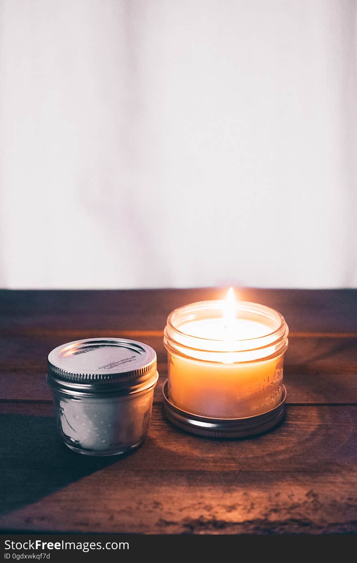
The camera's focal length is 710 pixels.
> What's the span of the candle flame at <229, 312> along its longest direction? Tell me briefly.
1.4 inches or so.
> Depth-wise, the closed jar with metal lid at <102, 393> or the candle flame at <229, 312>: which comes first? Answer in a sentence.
I'd say the closed jar with metal lid.
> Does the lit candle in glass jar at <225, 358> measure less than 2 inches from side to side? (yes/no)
no
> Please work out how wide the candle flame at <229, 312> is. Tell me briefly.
roughly 0.4 inches
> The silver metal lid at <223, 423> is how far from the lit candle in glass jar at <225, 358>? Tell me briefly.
Just about 1.8 inches.
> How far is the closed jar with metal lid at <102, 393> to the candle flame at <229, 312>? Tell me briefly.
approx 4.9 inches
